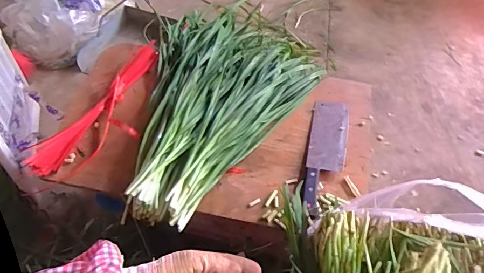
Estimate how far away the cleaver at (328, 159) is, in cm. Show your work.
Endpoints: (334, 101), (314, 217)
Real size ≈ 22.6 cm
Size in the image = √((334 − 314)² + (217 − 101)²) = 118 px
Focal length ≈ 390 px
Depth = focal length × real size / size in the image = 390 × 22.6 / 118 = 74.7 cm
